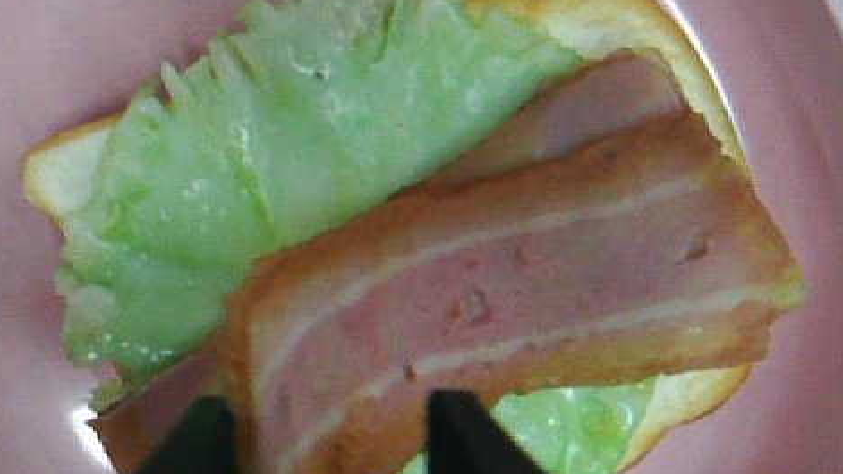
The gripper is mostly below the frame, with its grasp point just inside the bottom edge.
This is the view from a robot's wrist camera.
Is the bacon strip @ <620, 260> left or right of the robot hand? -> Right.
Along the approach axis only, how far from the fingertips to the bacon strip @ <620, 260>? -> 0.052 m.
